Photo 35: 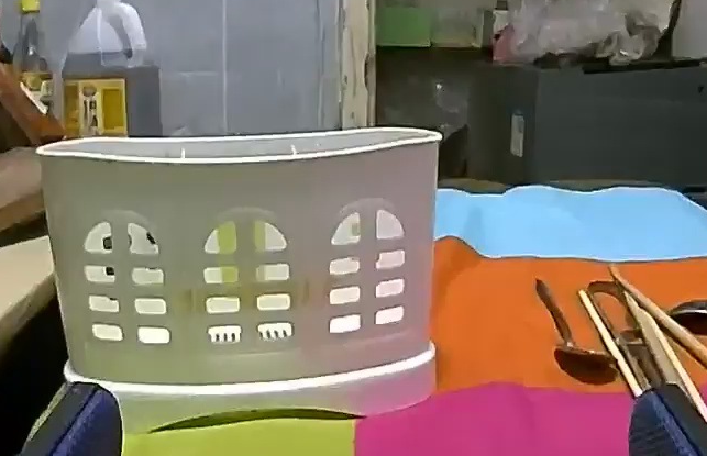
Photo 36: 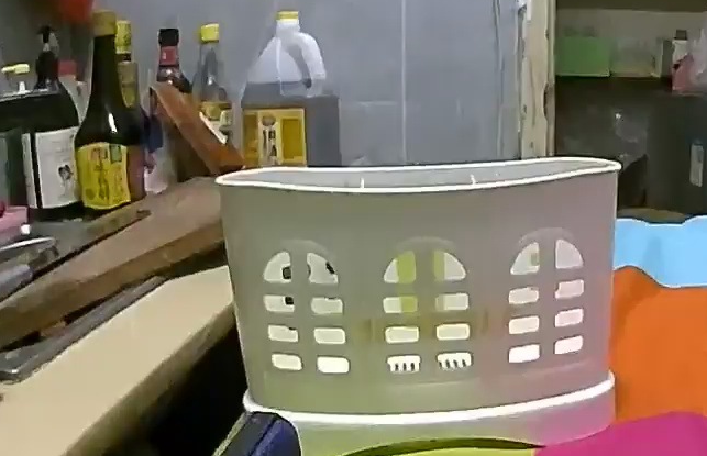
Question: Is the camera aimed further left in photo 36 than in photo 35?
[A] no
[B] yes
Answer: B

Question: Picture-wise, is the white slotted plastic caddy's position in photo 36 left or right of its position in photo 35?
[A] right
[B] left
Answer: A

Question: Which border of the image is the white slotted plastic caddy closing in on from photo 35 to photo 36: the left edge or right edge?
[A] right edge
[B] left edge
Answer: A

